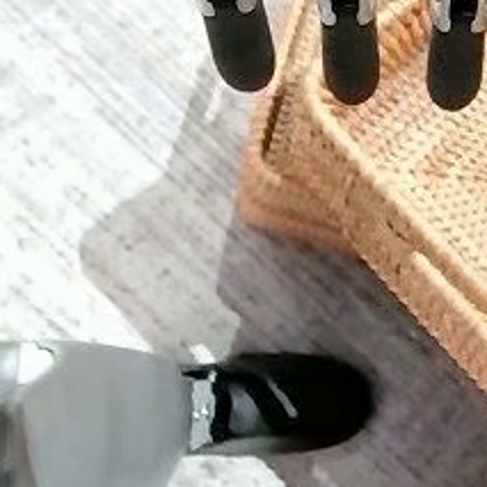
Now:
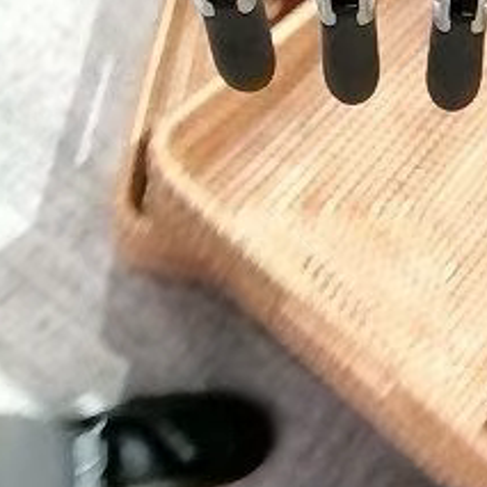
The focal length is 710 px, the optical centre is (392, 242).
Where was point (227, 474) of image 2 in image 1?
[327, 437]
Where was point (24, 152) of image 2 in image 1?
[159, 106]
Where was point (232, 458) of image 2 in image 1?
[332, 422]
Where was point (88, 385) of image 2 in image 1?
[201, 336]
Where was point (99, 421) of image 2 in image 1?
[210, 372]
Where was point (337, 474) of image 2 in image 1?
[434, 450]
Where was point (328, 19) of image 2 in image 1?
on the gripper
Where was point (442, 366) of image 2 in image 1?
out of view
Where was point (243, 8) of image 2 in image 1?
on the gripper
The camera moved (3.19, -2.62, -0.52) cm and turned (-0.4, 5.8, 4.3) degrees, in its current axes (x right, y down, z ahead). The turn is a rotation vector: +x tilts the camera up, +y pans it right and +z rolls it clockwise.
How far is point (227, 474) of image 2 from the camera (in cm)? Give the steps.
Match in image 1: (327, 437)
Lens distortion: small
With the camera's turn undone = (327, 437) rotated by (0.4, -5.8, -4.3) degrees = (269, 441)
Parallax in x = 269 - 227 = 42 px
Pixels from centre = 269 - 392 = -123 px
Depth = (focal length * move right - pixels from centre * move ahead) / parallax = (710 * 3.19 - (-123) * (-0.52)) / 42 = (2264.9 - 63.96) / 42 = 2200.94 / 42 = 52.4 cm
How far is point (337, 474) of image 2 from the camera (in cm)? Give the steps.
Match in image 1: (434, 450)
Lens distortion: small
With the camera's turn undone = (434, 450) rotated by (0.4, -5.8, -4.3) degrees = (377, 443)
Parallax in x = 377 - 337 = 40 px
Pixels from centre = 377 - 392 = -15 px
Depth = (focal length * move right - pixels from centre * move ahead) / parallax = (710 * 3.19 - (-15) * (-0.52)) / 40 = (2264.9 - 7.8) / 40 = 2257.1 / 40 = 56.4 cm
